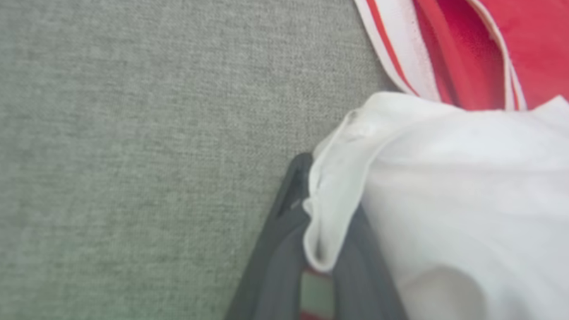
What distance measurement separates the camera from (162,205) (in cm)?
9.7

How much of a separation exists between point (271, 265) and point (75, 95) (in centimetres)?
7.7

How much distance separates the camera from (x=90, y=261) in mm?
91

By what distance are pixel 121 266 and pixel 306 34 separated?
0.301 feet

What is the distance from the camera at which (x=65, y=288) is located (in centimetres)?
8.9

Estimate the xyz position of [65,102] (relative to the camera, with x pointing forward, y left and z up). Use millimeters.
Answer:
(103, 61, 16)

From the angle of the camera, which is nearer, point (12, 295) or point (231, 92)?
point (12, 295)

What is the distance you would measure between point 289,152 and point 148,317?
5.5cm

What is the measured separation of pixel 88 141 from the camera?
100 mm

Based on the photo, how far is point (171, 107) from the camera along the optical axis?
10.7 cm

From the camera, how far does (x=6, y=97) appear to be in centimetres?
10.1

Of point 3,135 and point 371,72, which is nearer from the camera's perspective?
point 3,135

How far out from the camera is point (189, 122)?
0.348 feet

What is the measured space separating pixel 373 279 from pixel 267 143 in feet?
0.181

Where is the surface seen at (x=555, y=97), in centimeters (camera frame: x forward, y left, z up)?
(12.5, -10.9, 2.5)

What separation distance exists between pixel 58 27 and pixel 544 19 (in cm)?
19.5

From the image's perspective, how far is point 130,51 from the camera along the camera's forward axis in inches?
4.38

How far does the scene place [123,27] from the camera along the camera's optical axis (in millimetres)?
114

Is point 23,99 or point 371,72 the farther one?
point 371,72

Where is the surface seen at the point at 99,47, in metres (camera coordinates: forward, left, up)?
(0.110, 0.056, 0.035)

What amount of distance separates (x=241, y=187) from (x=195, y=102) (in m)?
0.030
